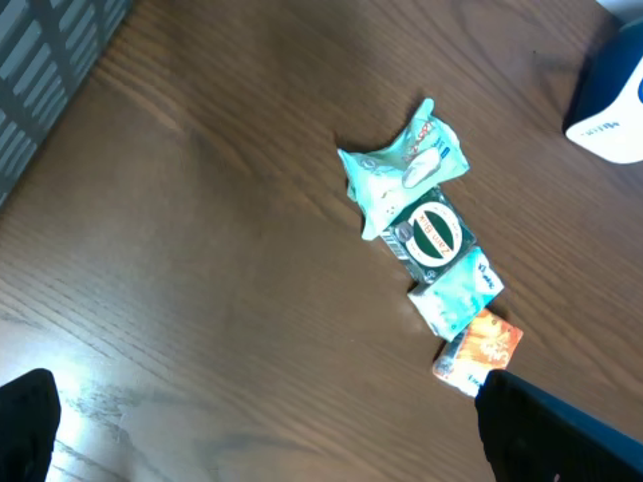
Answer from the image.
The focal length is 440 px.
1. Need the orange packet seen at column 480, row 350's length. Say it as you would aloud.
Seven centimetres.
2. depth of the white barcode scanner seen at column 628, row 122
Say it as you would aloud.
Thirty-nine centimetres.
3. Give your best guess for how wide the orange packet seen at column 480, row 350 is. Say it as you would aloud.
Five centimetres.
4. So how far is the white barcode scanner seen at column 628, row 122 from the orange packet seen at column 480, row 350? Say it as you would aloud.
Twenty-five centimetres.
